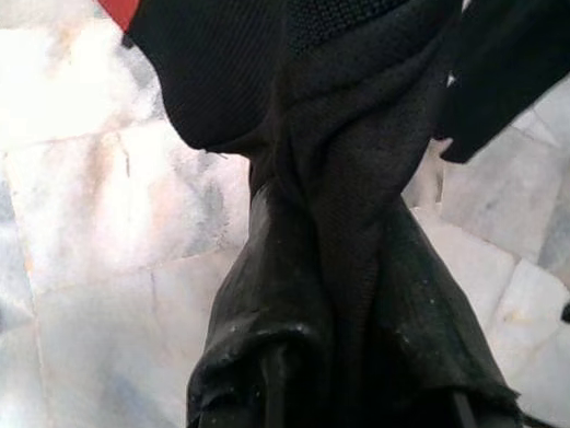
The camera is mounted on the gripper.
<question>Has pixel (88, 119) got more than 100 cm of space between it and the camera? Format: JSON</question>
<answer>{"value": false}</answer>
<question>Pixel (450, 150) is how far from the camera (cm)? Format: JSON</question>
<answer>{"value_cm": 73.8}</answer>
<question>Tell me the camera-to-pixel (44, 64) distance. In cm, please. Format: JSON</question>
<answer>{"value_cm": 80.4}</answer>
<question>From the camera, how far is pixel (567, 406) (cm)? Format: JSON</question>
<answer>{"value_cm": 82.0}</answer>
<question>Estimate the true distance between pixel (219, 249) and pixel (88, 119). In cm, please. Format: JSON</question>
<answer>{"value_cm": 33.4}</answer>
